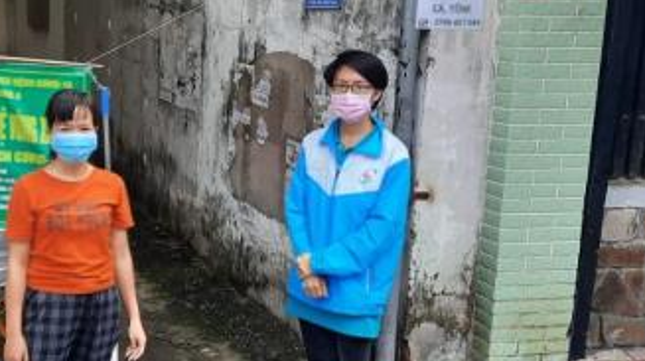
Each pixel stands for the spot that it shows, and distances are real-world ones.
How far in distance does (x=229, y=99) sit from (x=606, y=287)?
8.85ft

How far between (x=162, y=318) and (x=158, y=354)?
0.63 metres

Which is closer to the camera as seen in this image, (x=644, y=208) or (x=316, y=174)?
(x=316, y=174)

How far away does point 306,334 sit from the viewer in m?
3.99

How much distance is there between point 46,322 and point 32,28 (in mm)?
10973

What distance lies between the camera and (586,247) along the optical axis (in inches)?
187

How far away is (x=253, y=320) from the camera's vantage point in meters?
5.90

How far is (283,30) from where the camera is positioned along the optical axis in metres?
5.67

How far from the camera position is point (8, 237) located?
319cm

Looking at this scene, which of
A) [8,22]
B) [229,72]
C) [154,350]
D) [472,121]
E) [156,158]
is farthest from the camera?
[8,22]

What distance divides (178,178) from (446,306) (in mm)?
3357

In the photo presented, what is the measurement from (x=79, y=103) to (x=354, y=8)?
80.1 inches

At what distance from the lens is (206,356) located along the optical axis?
5.33m

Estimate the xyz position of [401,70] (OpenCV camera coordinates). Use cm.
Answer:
(35, -51, 447)

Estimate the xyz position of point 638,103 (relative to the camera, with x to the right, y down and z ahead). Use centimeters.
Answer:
(154, -38, 496)

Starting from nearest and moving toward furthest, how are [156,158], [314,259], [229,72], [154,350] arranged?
[314,259], [154,350], [229,72], [156,158]

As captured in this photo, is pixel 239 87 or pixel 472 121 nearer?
pixel 472 121

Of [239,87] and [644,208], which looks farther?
[239,87]

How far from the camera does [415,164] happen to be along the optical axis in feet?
14.7

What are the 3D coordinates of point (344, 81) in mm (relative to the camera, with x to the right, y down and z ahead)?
(76, -373, 3670)

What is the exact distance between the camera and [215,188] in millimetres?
6695

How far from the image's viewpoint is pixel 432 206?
4.55m

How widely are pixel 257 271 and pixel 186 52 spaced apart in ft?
6.64
